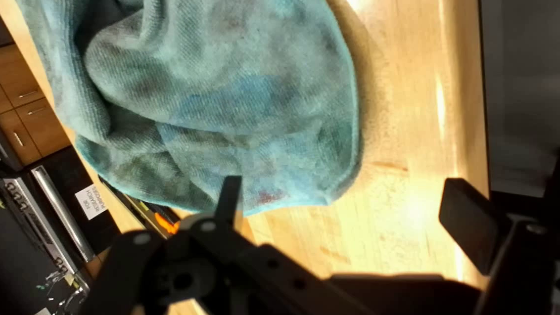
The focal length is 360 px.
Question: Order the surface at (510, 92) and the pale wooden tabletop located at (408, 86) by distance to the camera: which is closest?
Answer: the pale wooden tabletop located at (408, 86)

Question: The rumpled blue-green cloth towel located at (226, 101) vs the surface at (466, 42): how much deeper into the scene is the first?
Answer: 6.4 centimeters

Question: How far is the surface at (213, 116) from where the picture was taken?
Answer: 21.8 centimeters

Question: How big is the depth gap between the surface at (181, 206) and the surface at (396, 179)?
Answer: 9.0 centimeters

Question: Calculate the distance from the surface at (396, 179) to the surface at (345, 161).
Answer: 2.9 centimeters

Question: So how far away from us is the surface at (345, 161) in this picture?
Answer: 20.1 centimeters

